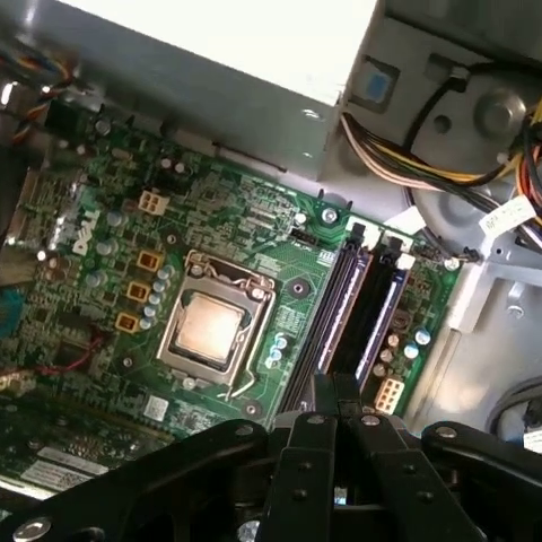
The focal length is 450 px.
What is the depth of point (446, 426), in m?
0.123
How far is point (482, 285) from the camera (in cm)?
25.3
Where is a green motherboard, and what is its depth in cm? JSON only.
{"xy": [174, 287], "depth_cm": 24.7}
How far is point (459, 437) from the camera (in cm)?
11.4
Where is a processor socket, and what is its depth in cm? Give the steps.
Position in the image: (224, 304)
Endpoints: (197, 377), (235, 264)
Apparent size = sqrt((235 - 197)^2 + (377 - 264)^2) = 119 px
Actual size: about 6.8 cm
Distance = focal length * actual size / apparent size = 450 * 6.8 / 119 = 25.7 cm
